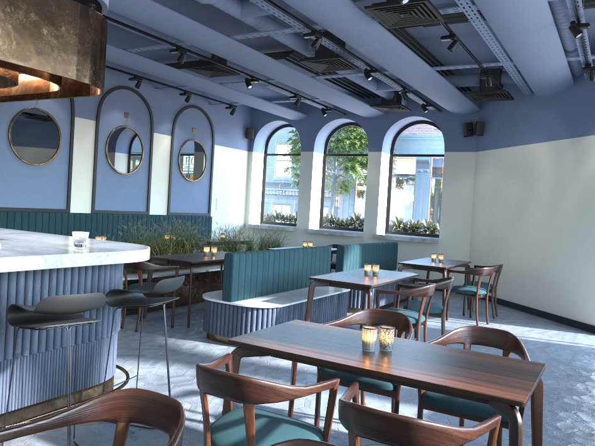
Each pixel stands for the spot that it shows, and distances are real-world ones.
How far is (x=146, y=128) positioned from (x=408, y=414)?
306 inches

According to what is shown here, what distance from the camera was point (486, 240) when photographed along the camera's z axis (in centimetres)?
990

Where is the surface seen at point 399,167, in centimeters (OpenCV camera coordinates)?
(215, -117, 1164)

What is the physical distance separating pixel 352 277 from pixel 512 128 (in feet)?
17.0

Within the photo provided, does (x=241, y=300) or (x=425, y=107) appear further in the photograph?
(x=425, y=107)

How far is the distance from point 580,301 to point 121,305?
257 inches

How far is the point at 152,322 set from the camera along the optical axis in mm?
6573

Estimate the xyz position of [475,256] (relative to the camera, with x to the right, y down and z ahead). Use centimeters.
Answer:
(329, 62, 1022)

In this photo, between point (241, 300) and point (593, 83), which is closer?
point (241, 300)

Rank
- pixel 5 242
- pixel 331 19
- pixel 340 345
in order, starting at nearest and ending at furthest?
pixel 340 345 → pixel 5 242 → pixel 331 19

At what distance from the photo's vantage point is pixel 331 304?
6.71m

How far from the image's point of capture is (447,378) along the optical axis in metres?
2.42

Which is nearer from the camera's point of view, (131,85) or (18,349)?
(18,349)

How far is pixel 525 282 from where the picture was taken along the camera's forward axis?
8.84 m

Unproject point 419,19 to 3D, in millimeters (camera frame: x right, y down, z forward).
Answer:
(1203, -2006, 5453)

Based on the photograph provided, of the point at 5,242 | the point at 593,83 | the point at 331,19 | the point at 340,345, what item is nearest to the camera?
the point at 340,345

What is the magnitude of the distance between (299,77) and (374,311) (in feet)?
17.8

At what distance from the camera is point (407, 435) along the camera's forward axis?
6.02ft

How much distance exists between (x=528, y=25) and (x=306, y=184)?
7139 millimetres

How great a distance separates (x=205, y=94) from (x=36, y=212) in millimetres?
4523

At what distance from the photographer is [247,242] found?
9.85m

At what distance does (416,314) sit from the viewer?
5.44 metres

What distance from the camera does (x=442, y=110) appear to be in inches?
421
